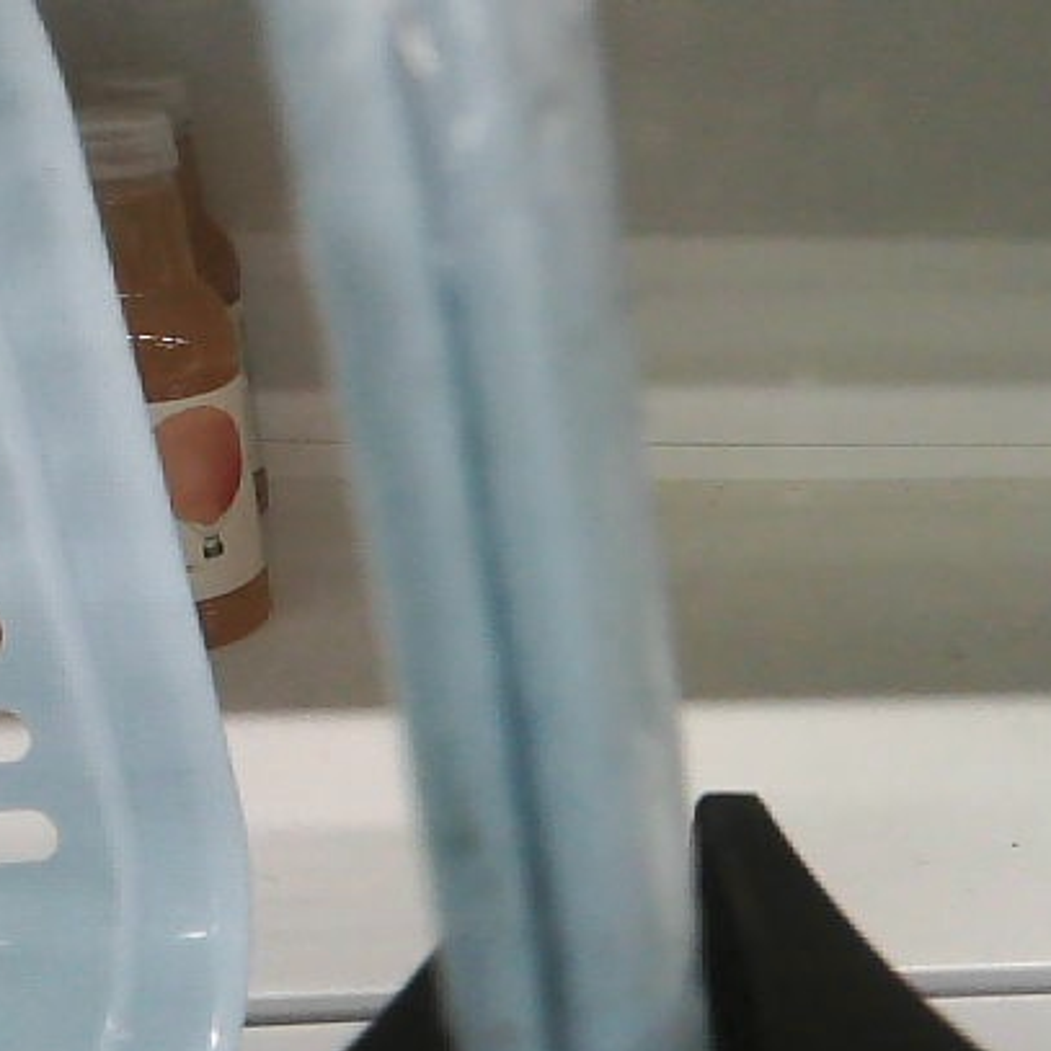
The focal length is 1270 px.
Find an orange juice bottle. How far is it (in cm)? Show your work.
Location: (182, 334)
Endpoints: (125, 106), (254, 628)
Size in the image = √((254 - 125)² + (628 - 106)²) = 538 px
True size ≈ 20.2 cm
Depth = focal length × true size / size in the image = 1270 × 20.2 / 538 = 47.7 cm
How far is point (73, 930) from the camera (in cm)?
19.3
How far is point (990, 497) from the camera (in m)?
0.645
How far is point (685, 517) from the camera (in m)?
0.611
